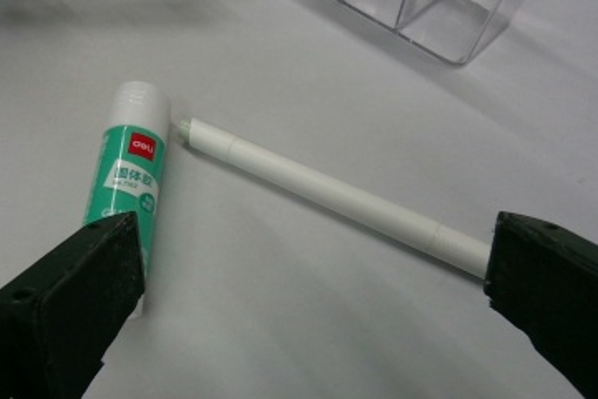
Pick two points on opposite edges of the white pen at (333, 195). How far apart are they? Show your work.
Physical size: about 1.2 cm
Endpoints: (329, 207), (340, 182)
Size in the image = sqrt((340 - 329)^2 + (207 - 182)^2) = 27 px
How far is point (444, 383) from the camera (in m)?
0.121
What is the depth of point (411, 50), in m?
0.200
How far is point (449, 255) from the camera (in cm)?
13.6
